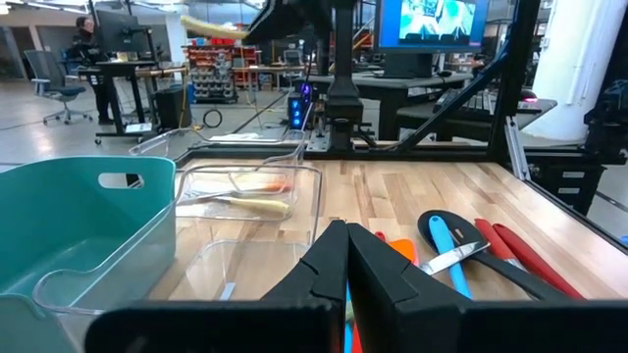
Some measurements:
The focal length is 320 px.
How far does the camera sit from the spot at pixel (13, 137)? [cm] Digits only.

320

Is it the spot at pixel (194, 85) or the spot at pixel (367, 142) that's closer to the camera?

spot at pixel (367, 142)

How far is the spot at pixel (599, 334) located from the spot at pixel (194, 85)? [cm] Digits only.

485

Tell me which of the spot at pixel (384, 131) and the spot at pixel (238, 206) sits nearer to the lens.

spot at pixel (238, 206)

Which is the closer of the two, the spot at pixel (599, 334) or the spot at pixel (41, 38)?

spot at pixel (599, 334)

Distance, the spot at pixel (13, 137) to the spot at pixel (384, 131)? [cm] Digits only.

395

